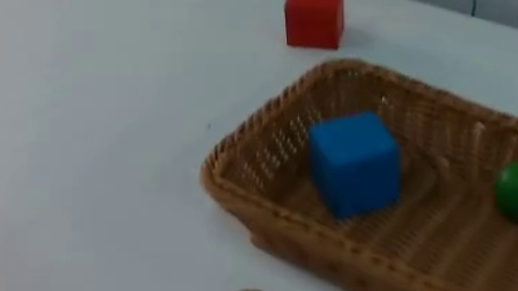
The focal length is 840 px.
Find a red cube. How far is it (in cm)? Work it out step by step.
Location: (313, 6)
Endpoints: (284, 12), (342, 16)
Apparent size = √((342 - 284)² + (16 - 12)²) = 58 px
Real size ≈ 5.4 cm
Depth = focal length × real size / apparent size = 840 × 5.4 / 58 = 78.2 cm
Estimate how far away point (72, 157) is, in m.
0.674
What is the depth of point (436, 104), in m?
0.629
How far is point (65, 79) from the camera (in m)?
0.759
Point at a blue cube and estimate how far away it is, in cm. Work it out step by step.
Location: (353, 153)
Endpoints: (343, 116), (367, 212)
Apparent size = √((367 - 343)² + (212 - 116)²) = 99 px
Real size ≈ 7.0 cm
Depth = focal length × real size / apparent size = 840 × 7.0 / 99 = 59.4 cm
